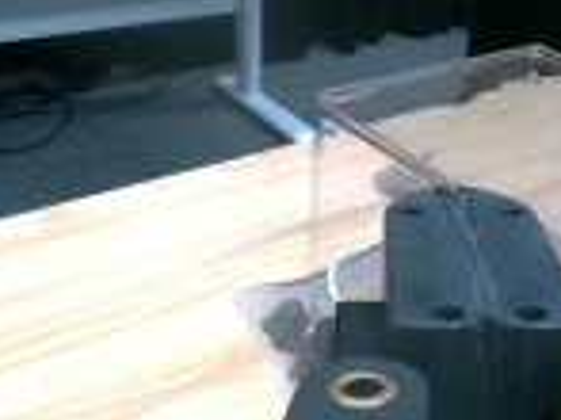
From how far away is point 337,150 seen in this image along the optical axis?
15.24 inches

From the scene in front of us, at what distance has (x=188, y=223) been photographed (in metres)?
0.497

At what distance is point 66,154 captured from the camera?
183.3 centimetres

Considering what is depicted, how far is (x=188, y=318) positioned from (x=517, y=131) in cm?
21.9

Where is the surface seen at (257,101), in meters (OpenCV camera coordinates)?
(-0.049, -0.264, 2.028)

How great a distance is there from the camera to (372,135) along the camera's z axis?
0.358 m

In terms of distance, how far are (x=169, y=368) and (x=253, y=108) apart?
165.1 centimetres

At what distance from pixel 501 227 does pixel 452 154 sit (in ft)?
1.168

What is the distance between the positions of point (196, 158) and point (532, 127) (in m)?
1.401

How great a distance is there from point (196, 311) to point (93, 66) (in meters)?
1.857

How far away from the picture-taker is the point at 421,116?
1.397ft

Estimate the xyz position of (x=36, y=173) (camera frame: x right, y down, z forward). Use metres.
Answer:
(-0.492, -0.074, 1.755)

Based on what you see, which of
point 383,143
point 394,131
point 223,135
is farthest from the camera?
point 223,135

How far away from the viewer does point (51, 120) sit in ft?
6.470

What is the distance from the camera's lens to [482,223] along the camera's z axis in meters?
0.109

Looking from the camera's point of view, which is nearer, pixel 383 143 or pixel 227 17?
pixel 383 143

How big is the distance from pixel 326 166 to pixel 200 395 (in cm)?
12.1

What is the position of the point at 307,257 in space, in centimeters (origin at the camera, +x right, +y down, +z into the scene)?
(1.6, 2.7, 46.9)

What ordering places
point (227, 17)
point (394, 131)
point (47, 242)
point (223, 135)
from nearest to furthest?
point (394, 131) < point (47, 242) < point (223, 135) < point (227, 17)

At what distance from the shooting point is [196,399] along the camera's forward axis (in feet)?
1.238

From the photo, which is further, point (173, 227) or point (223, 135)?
point (223, 135)

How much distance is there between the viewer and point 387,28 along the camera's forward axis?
8.088ft
